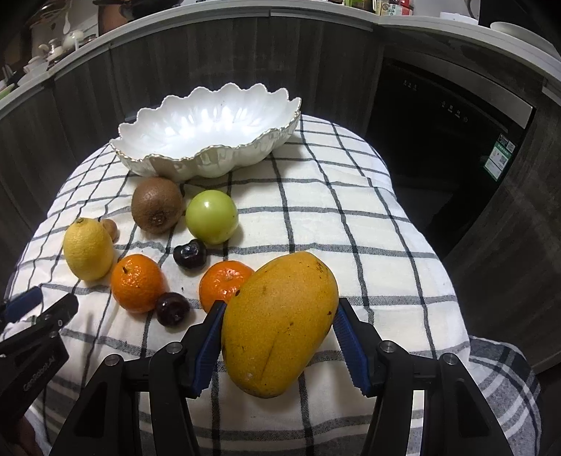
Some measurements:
Which is at a greater distance from the camera, point x=374, y=285 or the yellow mango @ x=281, y=323? Tell me briefly.
That's point x=374, y=285.
Tell me which of point x=424, y=75 and point x=346, y=392 is more distant from the lens. Tell me briefly.
Farther: point x=424, y=75
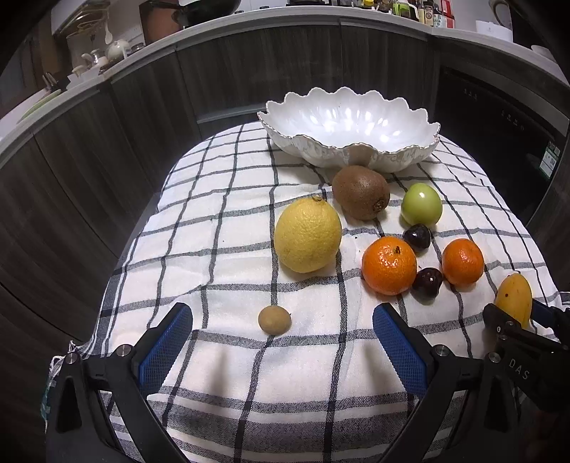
Which is at a greater distance from the camera, the small brown longan @ x=274, y=320 or point x=136, y=233? Tell me briefly.
That's point x=136, y=233.
Tell me which of point x=175, y=315 and point x=378, y=65 is more distant from the lens. Tell me briefly.
Farther: point x=378, y=65
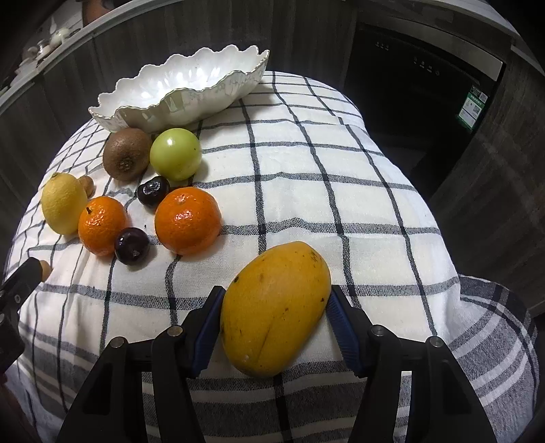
Which is at a greater distance from the camera, the kiwi @ x=126, y=154 or the tangerine @ x=187, y=225? Tell me briefly.
That's the kiwi.
Tell me which of the dark cherry @ x=132, y=246 and the green fruit @ x=175, y=154 is more distant from the lens. Tell me briefly.
Farther: the green fruit
